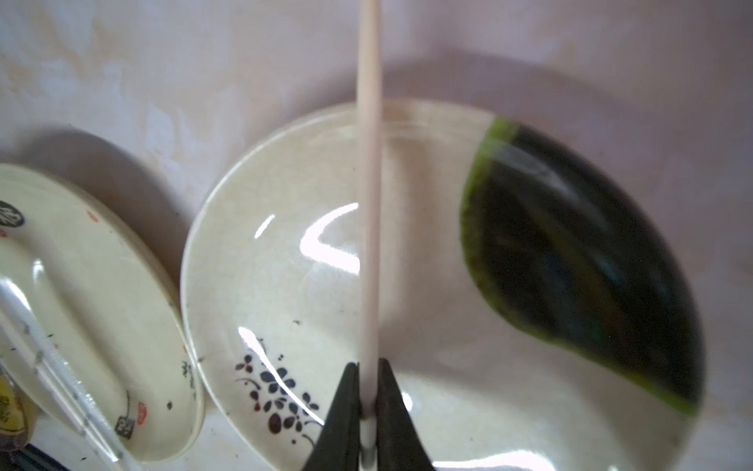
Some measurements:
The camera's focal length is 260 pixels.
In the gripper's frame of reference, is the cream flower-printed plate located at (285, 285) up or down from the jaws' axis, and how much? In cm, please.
It's 2.3 cm up in the gripper's frame.
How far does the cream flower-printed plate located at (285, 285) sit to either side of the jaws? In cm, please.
Roughly 3.3 cm left.
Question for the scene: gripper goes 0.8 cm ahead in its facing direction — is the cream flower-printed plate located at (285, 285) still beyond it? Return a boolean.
true
